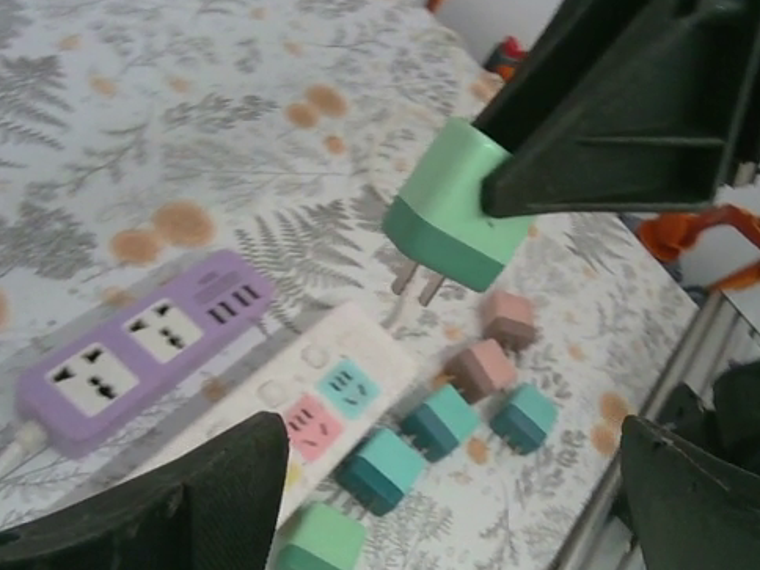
In reality, the purple power strip @ (101, 379) is 5.3 centimetres wide.
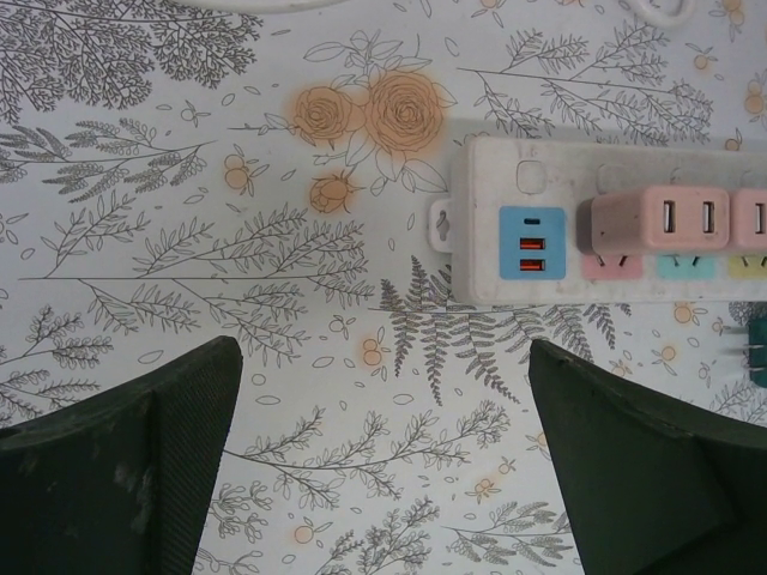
In reality, the pink plug @ (656, 218) is 2.5 centimetres wide.
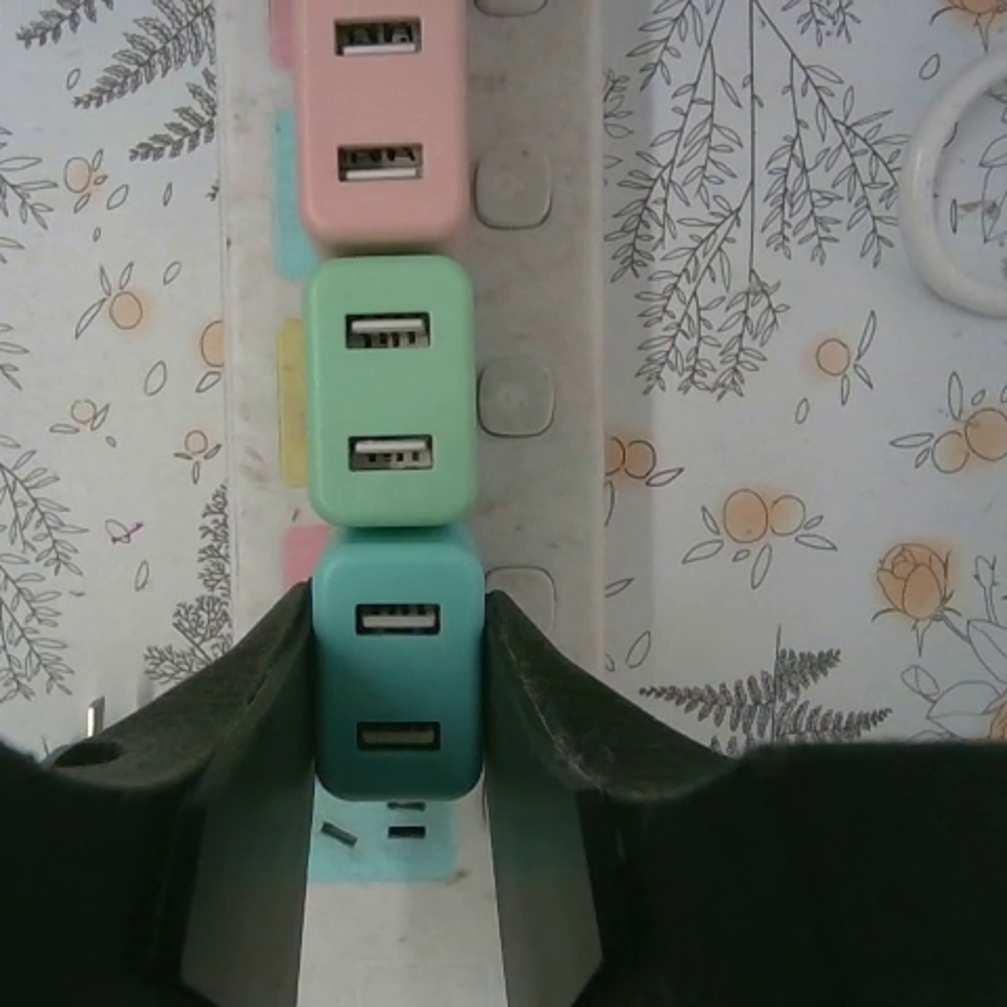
In reality, the teal socket @ (399, 592) is 2.1 centimetres wide.
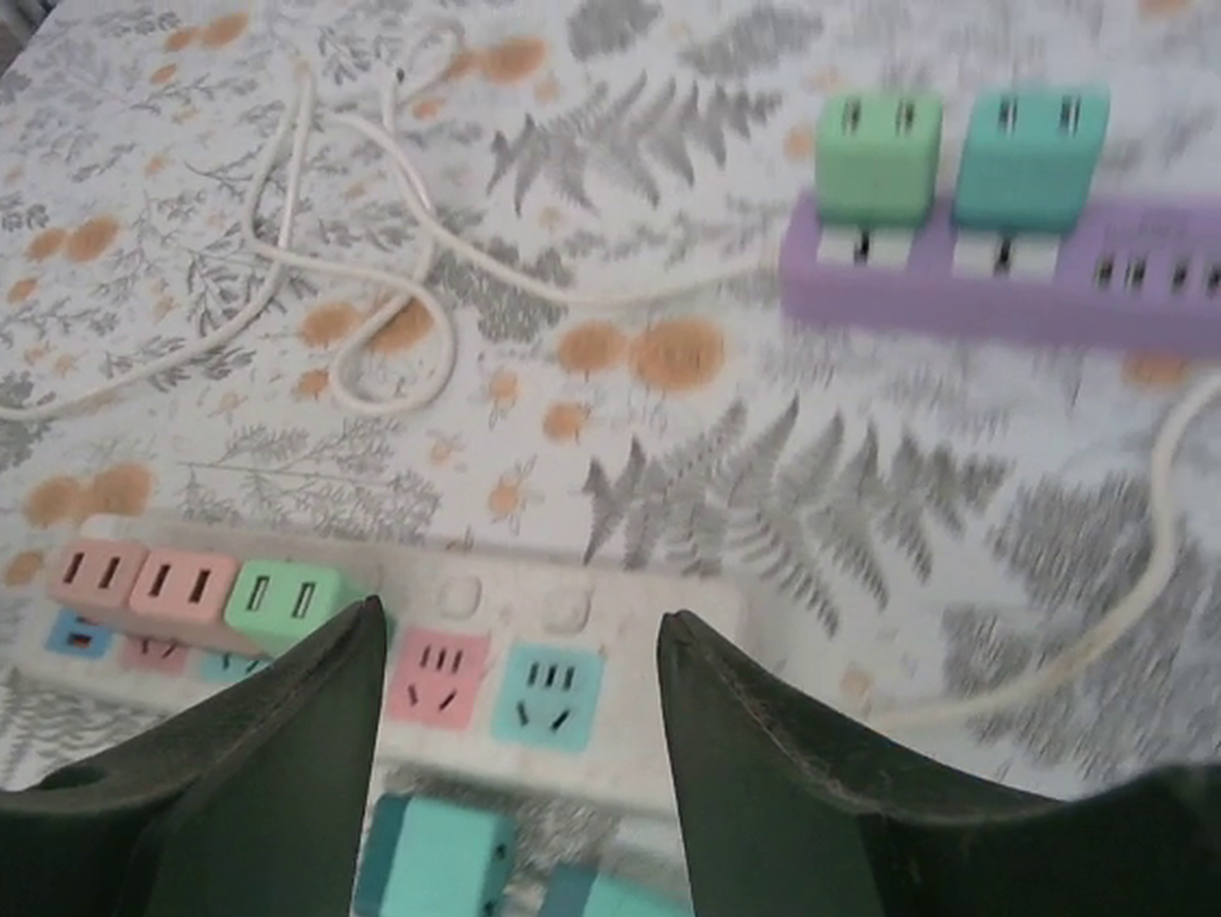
In reality, the teal plug @ (876, 140) is 4.1 centimetres wide.
